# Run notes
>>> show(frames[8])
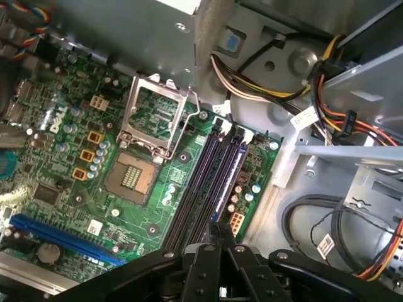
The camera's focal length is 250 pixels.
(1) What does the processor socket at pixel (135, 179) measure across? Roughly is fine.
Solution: about 4 cm
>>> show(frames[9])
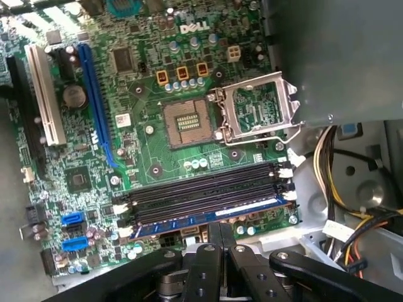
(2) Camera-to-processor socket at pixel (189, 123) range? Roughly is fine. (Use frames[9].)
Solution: about 23 cm
